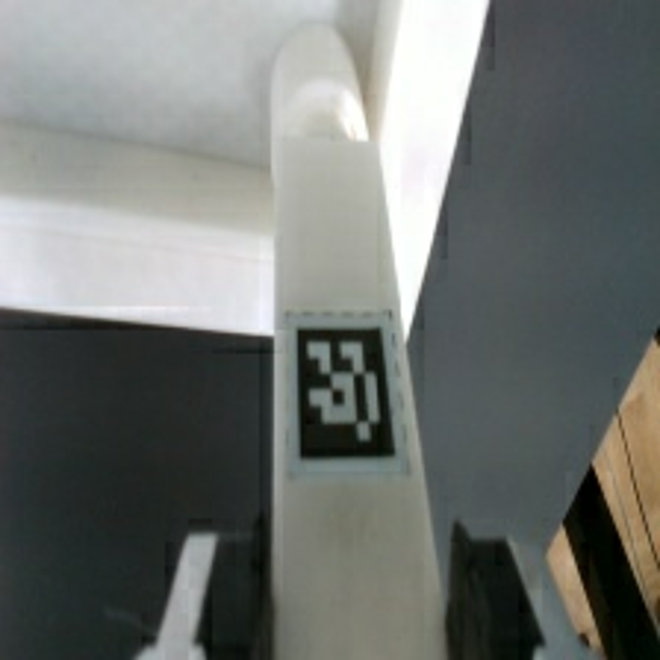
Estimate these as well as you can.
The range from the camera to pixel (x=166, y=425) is 236 millimetres.
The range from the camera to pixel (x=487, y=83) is 187 millimetres.
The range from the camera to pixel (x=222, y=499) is 263 millimetres.
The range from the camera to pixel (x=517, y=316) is 239 millimetres.
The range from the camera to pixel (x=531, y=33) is 181 millimetres.
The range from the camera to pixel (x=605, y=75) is 192 millimetres.
